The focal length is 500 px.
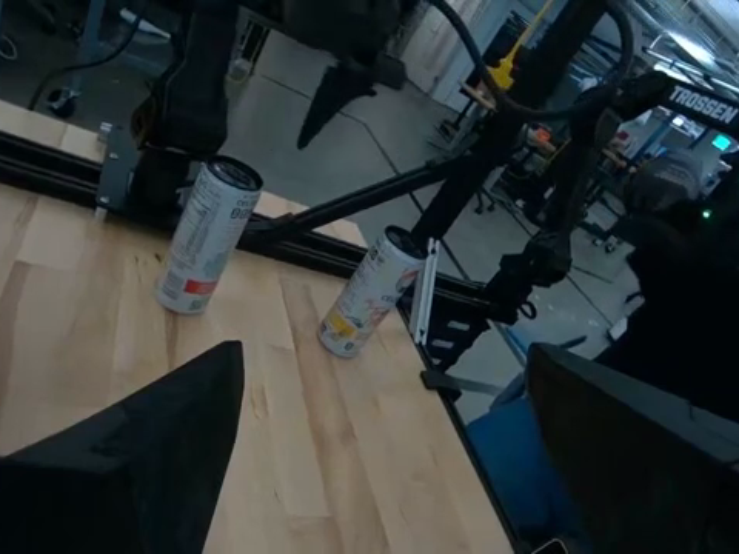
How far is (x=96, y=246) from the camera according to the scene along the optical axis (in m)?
0.508

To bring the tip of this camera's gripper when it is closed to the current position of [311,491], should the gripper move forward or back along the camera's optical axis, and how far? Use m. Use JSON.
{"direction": "forward", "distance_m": 0.310}

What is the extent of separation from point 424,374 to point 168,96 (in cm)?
43.6

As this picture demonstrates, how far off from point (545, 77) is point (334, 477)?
20.22 inches

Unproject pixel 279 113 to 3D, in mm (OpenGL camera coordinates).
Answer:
(-719, 1301, -3939)

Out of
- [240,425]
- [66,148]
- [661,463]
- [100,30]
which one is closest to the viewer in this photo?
[661,463]

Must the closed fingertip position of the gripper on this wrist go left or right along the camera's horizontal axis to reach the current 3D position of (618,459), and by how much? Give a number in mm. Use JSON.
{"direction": "right", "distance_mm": 34}

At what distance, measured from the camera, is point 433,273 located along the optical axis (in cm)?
73.5

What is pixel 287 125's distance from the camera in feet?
12.457

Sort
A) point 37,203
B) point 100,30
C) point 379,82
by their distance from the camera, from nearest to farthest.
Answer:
point 379,82 < point 37,203 < point 100,30

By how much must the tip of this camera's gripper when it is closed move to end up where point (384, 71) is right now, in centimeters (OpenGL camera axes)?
(0.5, 18.0, -28.0)

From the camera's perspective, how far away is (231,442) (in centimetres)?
9.6

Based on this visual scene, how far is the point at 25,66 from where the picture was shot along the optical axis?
2.514m

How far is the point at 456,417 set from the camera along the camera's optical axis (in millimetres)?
615

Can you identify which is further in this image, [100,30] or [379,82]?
[100,30]

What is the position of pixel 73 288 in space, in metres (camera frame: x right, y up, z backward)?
(-0.276, -0.011, -0.451)

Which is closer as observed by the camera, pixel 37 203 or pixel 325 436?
pixel 325 436

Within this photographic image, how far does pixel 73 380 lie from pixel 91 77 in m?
2.967

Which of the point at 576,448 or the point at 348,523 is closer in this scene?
the point at 576,448

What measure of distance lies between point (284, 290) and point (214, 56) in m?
0.278

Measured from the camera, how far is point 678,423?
0.071 m

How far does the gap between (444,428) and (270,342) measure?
0.746ft

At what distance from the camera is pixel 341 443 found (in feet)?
1.577

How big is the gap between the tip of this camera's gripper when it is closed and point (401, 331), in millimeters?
598

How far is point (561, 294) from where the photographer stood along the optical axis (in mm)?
4171

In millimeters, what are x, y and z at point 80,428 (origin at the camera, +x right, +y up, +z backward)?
(-37, -20, -63)
